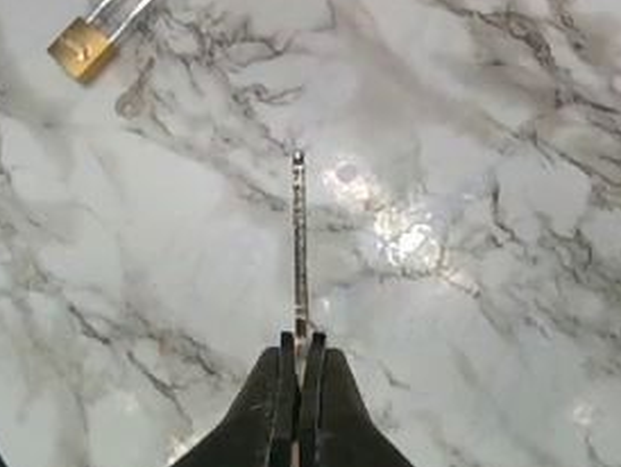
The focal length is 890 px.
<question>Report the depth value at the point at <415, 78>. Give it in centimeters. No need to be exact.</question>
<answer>41 centimeters</answer>
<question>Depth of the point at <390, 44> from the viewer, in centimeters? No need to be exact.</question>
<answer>42 centimeters</answer>
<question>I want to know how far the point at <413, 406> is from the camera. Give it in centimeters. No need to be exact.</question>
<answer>36 centimeters</answer>
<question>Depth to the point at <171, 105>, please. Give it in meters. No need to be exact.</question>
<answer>0.45 meters</answer>
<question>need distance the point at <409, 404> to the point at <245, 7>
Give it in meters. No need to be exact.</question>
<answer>0.22 meters</answer>
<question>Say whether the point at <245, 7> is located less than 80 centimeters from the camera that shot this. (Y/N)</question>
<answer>Y</answer>
